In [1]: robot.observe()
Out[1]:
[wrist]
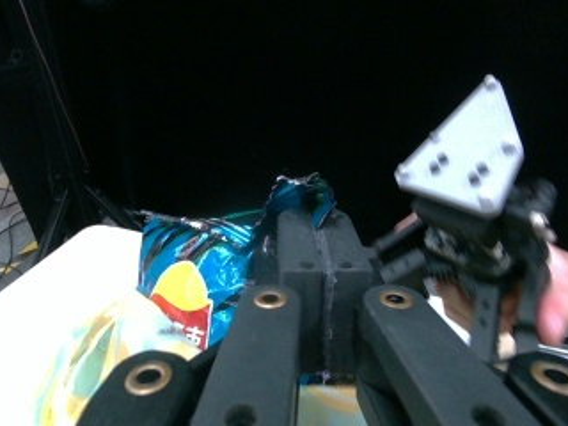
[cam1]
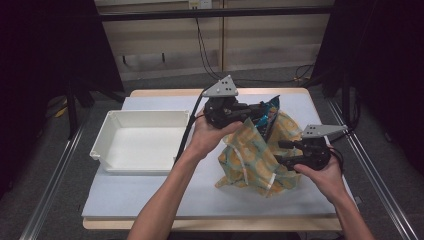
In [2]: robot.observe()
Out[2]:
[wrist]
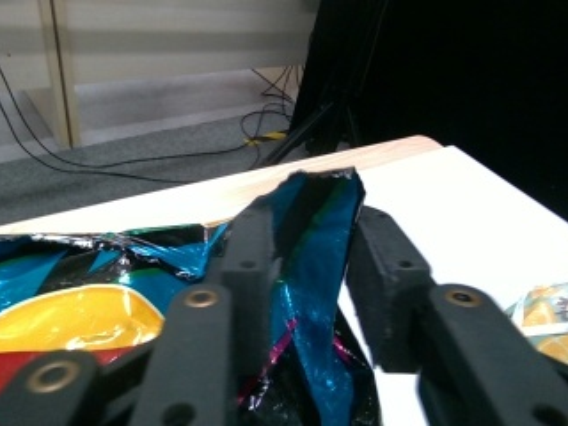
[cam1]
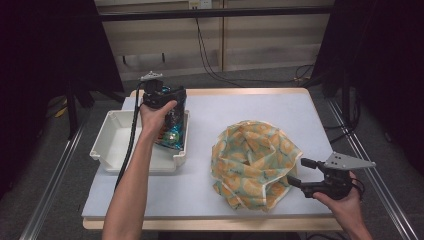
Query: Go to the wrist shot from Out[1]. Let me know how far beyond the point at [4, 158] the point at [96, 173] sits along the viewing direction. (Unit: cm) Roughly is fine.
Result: roughly 31 cm
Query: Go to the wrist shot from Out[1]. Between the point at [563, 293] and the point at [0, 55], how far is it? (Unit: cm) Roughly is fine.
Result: roughly 141 cm
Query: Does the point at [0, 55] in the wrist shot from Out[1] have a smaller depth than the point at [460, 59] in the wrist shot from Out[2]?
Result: yes
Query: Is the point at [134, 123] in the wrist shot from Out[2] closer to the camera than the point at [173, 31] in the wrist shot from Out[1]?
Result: no
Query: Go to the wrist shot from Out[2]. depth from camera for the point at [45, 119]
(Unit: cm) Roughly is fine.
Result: roughly 134 cm
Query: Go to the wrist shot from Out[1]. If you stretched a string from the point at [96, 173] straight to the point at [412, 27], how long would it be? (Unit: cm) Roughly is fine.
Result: roughly 121 cm
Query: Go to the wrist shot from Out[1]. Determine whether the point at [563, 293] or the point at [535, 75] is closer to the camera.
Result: the point at [563, 293]
